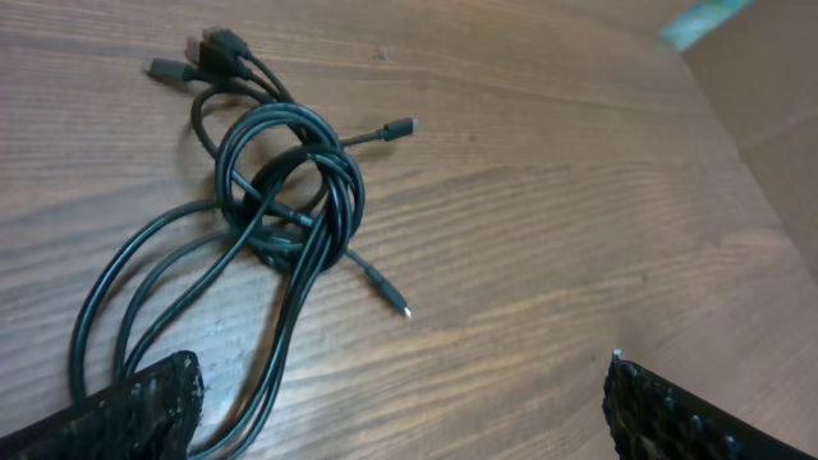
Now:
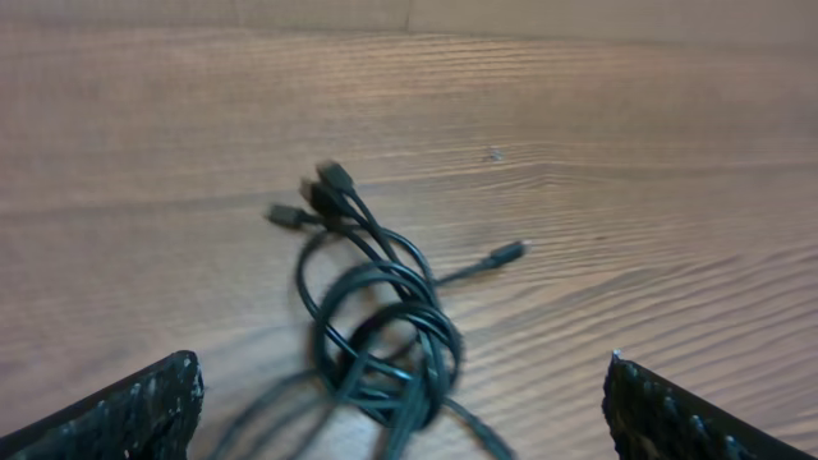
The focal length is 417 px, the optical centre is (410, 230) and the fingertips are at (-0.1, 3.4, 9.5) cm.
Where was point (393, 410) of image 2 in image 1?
[295, 253]
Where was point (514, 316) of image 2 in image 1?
[401, 192]
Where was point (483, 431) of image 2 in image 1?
[378, 277]
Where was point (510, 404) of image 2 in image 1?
[399, 262]
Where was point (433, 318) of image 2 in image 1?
[340, 161]
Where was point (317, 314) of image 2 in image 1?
[218, 154]
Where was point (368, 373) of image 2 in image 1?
[270, 219]
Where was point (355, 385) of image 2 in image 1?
[258, 225]
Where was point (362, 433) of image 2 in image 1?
[262, 282]
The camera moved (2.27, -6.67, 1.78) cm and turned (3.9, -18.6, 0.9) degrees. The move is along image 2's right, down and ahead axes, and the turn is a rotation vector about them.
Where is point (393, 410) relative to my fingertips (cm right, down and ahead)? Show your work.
Match in image 1: (295, 253)
Lens distortion: small
Corrected for the turn = (295, 253) rotated by (-3.9, 18.6, -0.9) degrees = (434, 281)
Parallax in y = 281 - 410 = -129 px
Pixels from centre = 281 - 230 = 51 px
Depth = (focal length · move down - pixels from centre · move ahead) / parallax = (417 · (-6.67) - 51 · 1.78) / (-129) = (-2781.39 - 90.78) / (-129) = -2872.17 / (-129) = 22.3 cm
Right of the camera = (x - centre x) · depth / focal length = (393 - 410) · 22.3 / 417 = -0.9 cm
Down from the camera = (y - centre y) · depth / focal length = (410 - 230) · 22.3 / 417 = 9.6 cm
Offset = (right, down, depth) - fingertips = (-0.9, 9.6, 22.3) - (-0.1, 3.4, 9.5) = (-0.8, 6.2, 12.8) cm
Between the fingers? no
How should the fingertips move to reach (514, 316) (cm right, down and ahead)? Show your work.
Match in image 1: (401, 192)
Lens distortion: small
Corrected for the turn = (401, 192) rotated by (-3.9, 18.6, -0.9) degrees = (540, 219)
Parallax in y = 219 - 316 = -97 px
Pixels from centre = 219 - 230 = -11 px
Depth = (focal length · move down - pixels from centre · move ahead) / parallax = (417 · (-6.67) - (-11) · 1.78) / (-97) = (-2781.39 - (-19.58)) / (-97) = -2761.81 / (-97) = 28.5 cm
Right of the camera = (x - centre x) · depth / focal length = (514 - 410) · 28.5 / 417 = 7.1 cm
Down from the camera = (y - centre y) · depth / focal length = (316 - 230) · 28.5 / 417 = 5.9 cm
Offset = (right, down, depth) - fingertips = (7.1, 5.9, 28.5) - (-0.1, 3.4, 9.5) = (7.2, 2.5, 19.0) cm
Between the fingers? no
